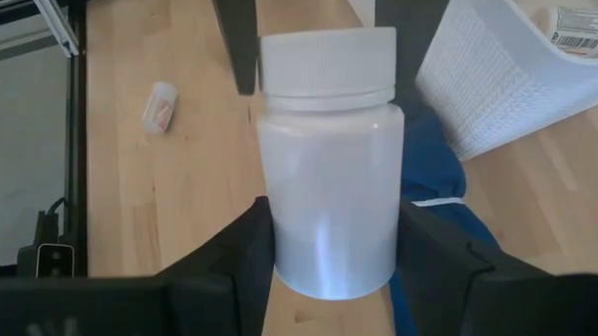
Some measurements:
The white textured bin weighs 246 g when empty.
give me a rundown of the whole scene A wooden work surface is seen from above, with a plain white capped bottle in the foreground. Behind it are a dark blue fabric-like bundle with a white band and a white textured bin with a labelled container inside. A small container lies on its own on the left side of the wood.
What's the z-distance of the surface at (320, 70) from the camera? 7.2 cm
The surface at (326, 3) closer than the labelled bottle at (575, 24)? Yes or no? no
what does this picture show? It's a wrist or gripper camera view over a wooden table with a white bottle up front, a white bin, a dark blue bundle and a small container.
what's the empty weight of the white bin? The white bin weighs 246 g empty.
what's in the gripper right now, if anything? It's holding a white bottle with a white cap.
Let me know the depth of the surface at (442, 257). 7.1 cm
